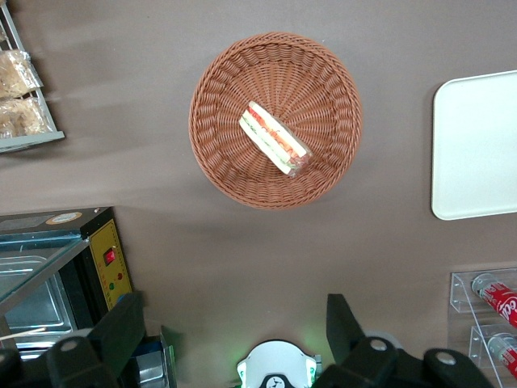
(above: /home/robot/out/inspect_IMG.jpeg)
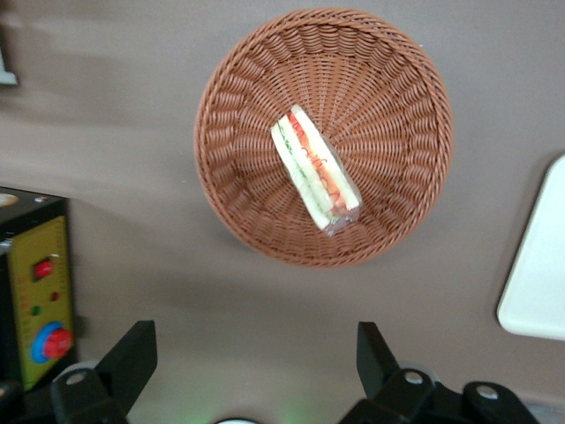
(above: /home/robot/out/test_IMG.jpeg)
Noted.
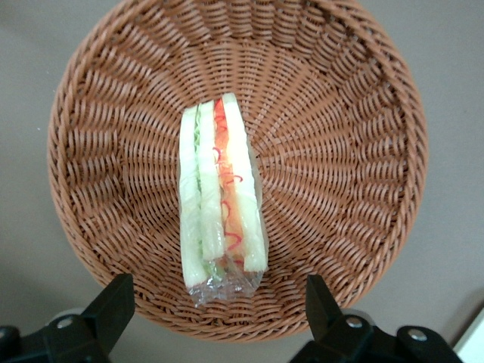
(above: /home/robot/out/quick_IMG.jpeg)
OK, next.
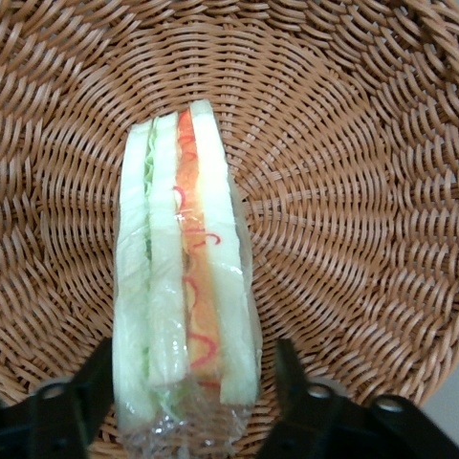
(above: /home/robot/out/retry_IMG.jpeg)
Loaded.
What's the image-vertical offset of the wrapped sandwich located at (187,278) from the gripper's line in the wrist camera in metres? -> up 0.041 meters
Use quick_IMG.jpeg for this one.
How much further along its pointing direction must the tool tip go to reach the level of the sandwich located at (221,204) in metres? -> 0.021 meters
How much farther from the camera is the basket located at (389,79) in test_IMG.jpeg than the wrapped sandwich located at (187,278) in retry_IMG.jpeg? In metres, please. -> 0.265 meters
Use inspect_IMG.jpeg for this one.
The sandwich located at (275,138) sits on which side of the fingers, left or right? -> right
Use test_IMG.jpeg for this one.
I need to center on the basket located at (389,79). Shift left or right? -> right
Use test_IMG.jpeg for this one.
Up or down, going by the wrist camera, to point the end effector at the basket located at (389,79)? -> up
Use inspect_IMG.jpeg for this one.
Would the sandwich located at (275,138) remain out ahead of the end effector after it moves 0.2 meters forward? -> yes
